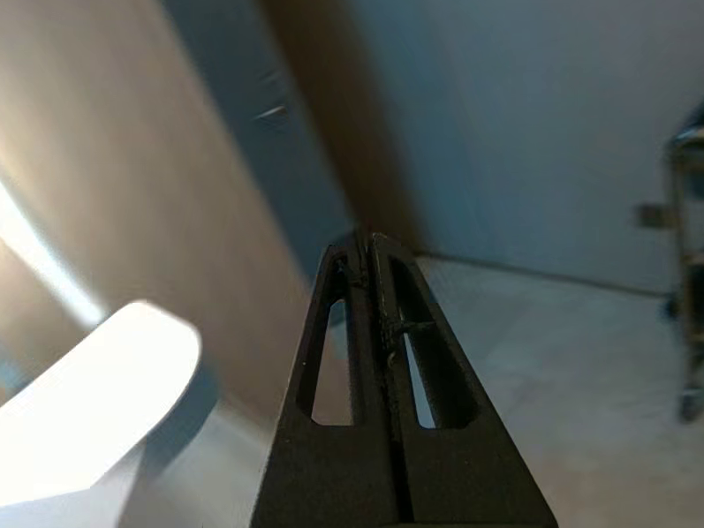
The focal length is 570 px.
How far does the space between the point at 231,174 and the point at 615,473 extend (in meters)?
1.27

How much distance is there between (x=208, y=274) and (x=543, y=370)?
1.23m

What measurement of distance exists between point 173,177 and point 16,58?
31.2 centimetres

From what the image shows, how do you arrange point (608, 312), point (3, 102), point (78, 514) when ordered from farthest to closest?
1. point (608, 312)
2. point (3, 102)
3. point (78, 514)

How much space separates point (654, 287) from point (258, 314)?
139.9 cm

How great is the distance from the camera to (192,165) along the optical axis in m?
1.10

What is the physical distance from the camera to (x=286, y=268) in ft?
4.13

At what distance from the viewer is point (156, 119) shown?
1049mm

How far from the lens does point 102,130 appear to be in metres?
0.98

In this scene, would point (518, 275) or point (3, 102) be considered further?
point (518, 275)

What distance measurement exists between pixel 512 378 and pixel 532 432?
21.7 centimetres

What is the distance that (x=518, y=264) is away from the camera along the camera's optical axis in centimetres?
223.9

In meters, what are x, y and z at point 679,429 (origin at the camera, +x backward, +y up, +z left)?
(-1.611, -0.452, -0.890)

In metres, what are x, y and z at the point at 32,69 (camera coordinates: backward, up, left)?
(-0.905, 0.311, 0.510)

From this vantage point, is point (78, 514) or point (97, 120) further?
point (97, 120)

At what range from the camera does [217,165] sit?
1137mm

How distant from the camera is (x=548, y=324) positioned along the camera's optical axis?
6.693 ft

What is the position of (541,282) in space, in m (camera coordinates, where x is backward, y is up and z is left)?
(-2.208, -0.072, -0.701)

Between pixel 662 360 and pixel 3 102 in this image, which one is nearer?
pixel 3 102

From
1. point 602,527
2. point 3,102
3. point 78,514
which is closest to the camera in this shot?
point 78,514

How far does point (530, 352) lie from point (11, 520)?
170.5 centimetres

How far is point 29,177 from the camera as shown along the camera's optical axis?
90.1 cm

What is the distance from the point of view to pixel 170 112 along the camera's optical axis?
1069 mm
